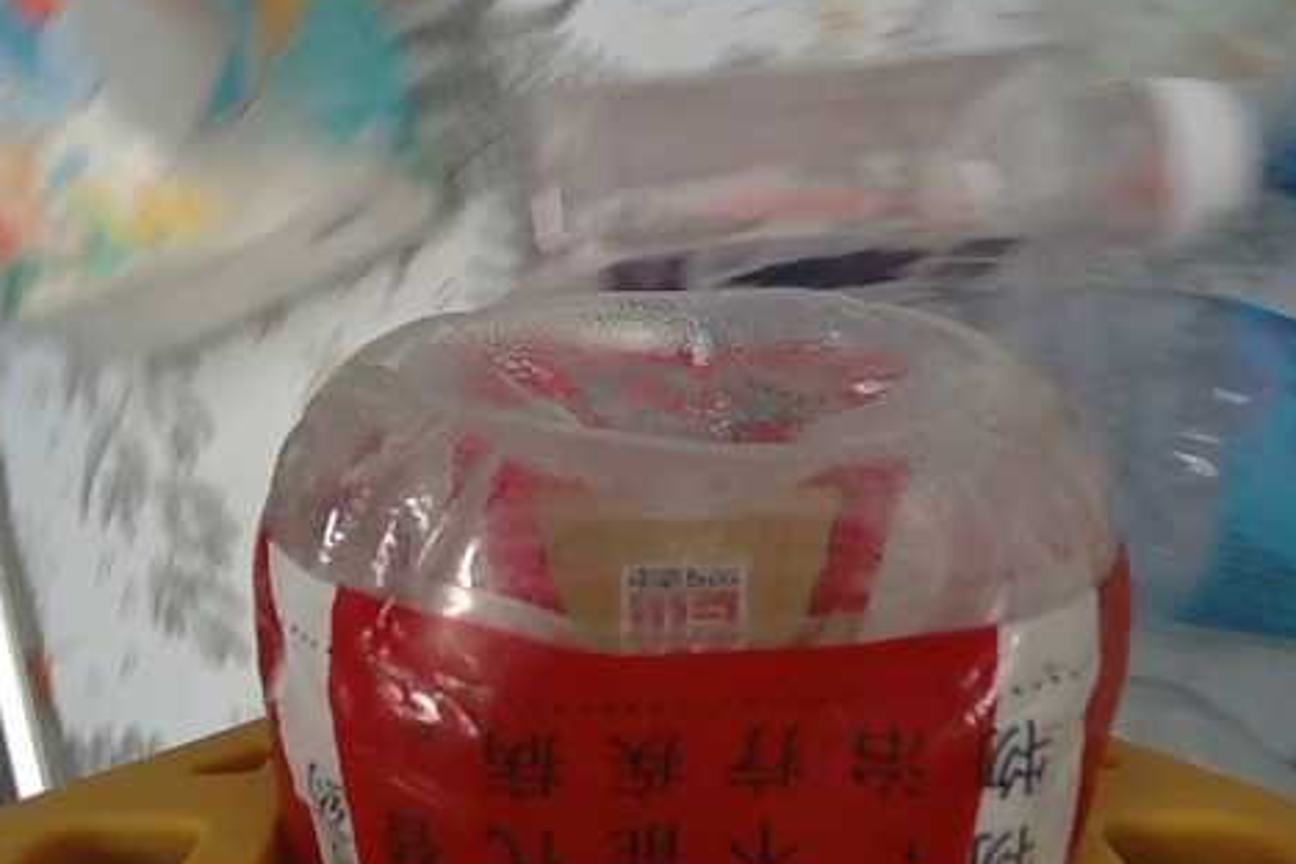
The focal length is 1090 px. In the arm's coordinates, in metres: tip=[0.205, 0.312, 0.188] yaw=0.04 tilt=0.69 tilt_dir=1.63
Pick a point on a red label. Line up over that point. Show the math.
Red label: at (685, 702)
Where the gripper would land: (652, 761)
Gap right in the image ≈ 0.002 m
Gap up in the image ≈ 0.008 m
Image right, in the arm's axes = (cos(yaw), sin(yaw)) = (cos(0.04), sin(0.04)) = (0.999, 0.040)
Image up, in the arm's axes = (-sin(yaw), cos(yaw)) = (-0.040, 0.999)
Move = gap right × image right + gap up × image up = 0.002 × (0.999, 0.040) + 0.008 × (-0.040, 0.999) = (0.002, 0.008) m
New position = tip + move = (0.205, 0.312) + (0.002, 0.008) = (0.207, 0.320) m
Length of the move = √(0.002² + 0.008²) = 0.008 m
Lined up already (within 0.02 m)? 0.008 < 0.02, so yes
